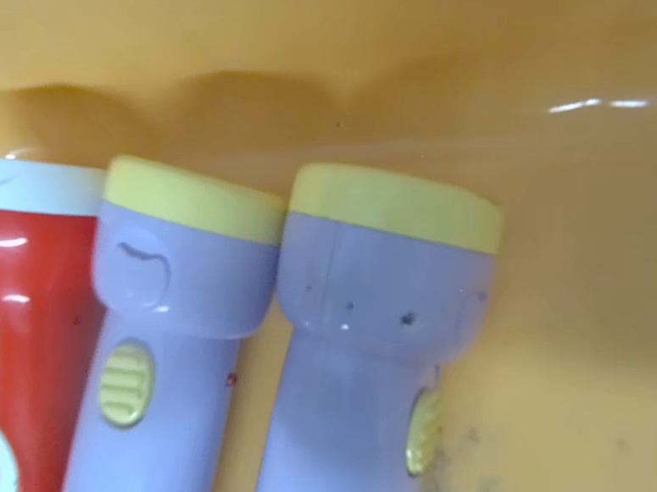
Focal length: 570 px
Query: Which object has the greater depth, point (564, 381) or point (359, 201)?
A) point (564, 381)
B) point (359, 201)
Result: A) point (564, 381)
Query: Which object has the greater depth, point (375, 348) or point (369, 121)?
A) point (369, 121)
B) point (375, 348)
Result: A) point (369, 121)
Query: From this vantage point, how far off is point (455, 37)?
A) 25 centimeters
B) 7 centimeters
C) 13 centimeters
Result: C) 13 centimeters
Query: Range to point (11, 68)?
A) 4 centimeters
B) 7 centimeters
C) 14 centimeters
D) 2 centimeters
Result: C) 14 centimeters
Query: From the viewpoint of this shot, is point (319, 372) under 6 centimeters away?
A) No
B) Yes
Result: A) No
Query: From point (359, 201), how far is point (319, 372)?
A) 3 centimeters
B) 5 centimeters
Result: A) 3 centimeters
